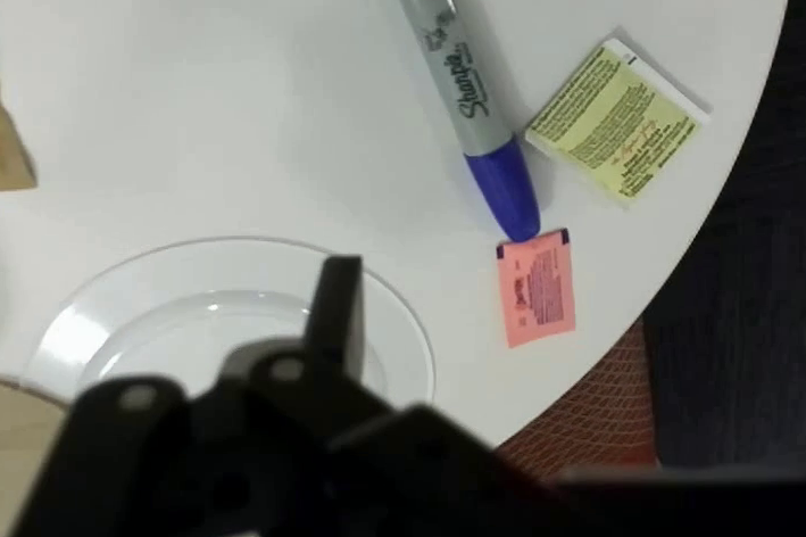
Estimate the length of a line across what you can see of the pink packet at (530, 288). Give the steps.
Actual size ≈ 3.7 cm
Opposite edges: (499, 293), (572, 283)
Size in pixels = √((572 − 499)² + (293 − 283)²) = 74 px
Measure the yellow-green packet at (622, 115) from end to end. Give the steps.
Actual size ≈ 5.4 cm
Opposite edges: (577, 168), (659, 73)
Size in pixels = √((659 − 577)² + (168 − 73)²) = 125 px
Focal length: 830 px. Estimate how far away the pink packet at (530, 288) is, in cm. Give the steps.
Depth = focal length × actual size ÷ size in pixels = 830 × 3.7 ÷ 74 = 41.5 cm
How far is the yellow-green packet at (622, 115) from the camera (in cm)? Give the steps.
Depth = focal length × actual size ÷ size in pixels = 830 × 5.4 ÷ 125 = 35.9 cm
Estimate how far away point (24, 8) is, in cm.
28.9
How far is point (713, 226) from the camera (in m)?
1.409
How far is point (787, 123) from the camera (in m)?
1.323
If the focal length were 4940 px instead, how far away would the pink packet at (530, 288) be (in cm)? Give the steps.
Depth = focal length × actual size ÷ size in pixels = 4940 × 3.7 ÷ 74 = 247.0 cm
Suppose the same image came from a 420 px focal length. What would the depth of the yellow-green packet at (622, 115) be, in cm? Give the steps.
Depth = focal length × actual size ÷ size in pixels = 420 × 5.4 ÷ 125 = 18.1 cm
